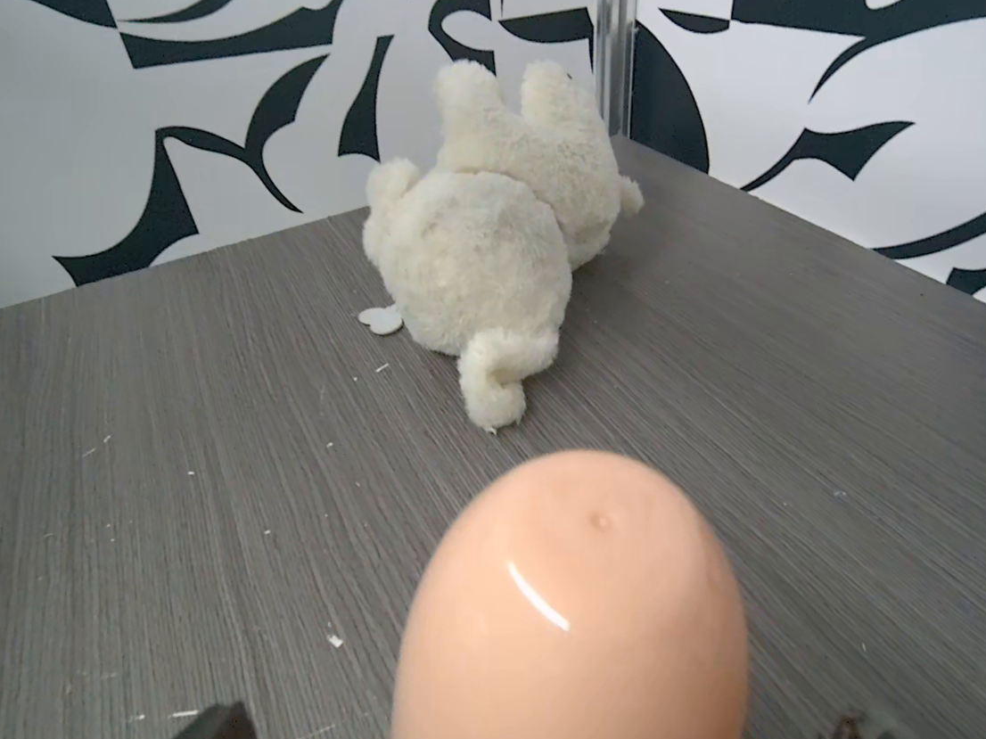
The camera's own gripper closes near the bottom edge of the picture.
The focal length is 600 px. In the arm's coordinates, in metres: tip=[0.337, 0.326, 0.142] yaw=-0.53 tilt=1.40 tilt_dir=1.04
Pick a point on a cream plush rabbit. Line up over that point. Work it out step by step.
Cream plush rabbit: at (488, 260)
Going straight down, the gripper lands at: (557, 734)
Offset right in the picture ≈ -0.039 m
Offset up in the picture ≈ 0.250 m
Picture right, in the arm's axes = (cos(yaw), sin(yaw)) = (cos(-0.53), sin(-0.53)) = (0.863, -0.506)
Picture up, in the arm's axes = (-sin(yaw), cos(yaw)) = (0.506, 0.863)
Move = offset right * picture right + offset up * picture up = -0.039 * (0.863, -0.506) + 0.250 * (0.506, 0.863) = (0.093, 0.235) m
Target = tip + move = (0.337, 0.326) + (0.093, 0.235) = (0.430, 0.561) m
Distance to move = sqrt(0.093^2 + 0.235^2) = 0.253 m
Lined up to begin with (within 0.02 m)? 0.253 >= 0.02, so no
